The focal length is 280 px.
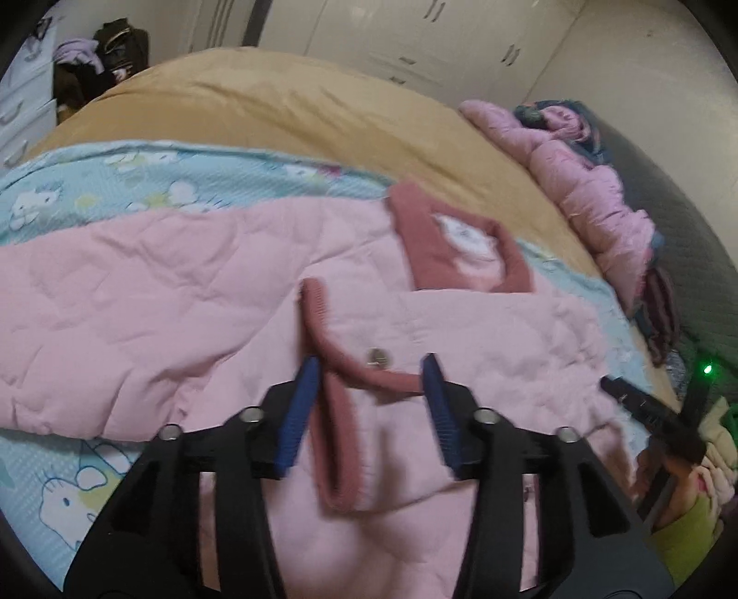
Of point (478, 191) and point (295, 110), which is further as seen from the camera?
point (478, 191)

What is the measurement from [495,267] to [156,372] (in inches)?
14.45

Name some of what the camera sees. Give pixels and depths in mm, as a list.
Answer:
- tan bedspread (286, 106): 476 mm
- dark pink collar (426, 246): 280 mm
- pink quilted jacket (194, 286): 167 mm
- metal snap (377, 356): 170 mm

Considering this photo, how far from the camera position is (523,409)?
0.602 ft

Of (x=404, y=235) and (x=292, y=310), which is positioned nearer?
(x=292, y=310)

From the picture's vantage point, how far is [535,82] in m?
1.76

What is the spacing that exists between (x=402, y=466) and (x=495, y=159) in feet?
3.48

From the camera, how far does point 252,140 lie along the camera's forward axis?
352 mm

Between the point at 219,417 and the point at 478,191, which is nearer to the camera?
the point at 219,417

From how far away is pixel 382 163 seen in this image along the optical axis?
44.3 cm

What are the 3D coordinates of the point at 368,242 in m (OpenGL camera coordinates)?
(0.000, 0.048, -0.262)

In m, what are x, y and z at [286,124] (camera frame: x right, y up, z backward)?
(-0.143, 0.296, -0.419)

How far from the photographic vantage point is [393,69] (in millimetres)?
1768

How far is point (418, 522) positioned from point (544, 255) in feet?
1.75

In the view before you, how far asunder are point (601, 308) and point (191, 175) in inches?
32.73

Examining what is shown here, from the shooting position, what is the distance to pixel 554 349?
0.24 meters

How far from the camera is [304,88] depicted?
615 mm

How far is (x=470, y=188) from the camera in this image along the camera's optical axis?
54.4 centimetres
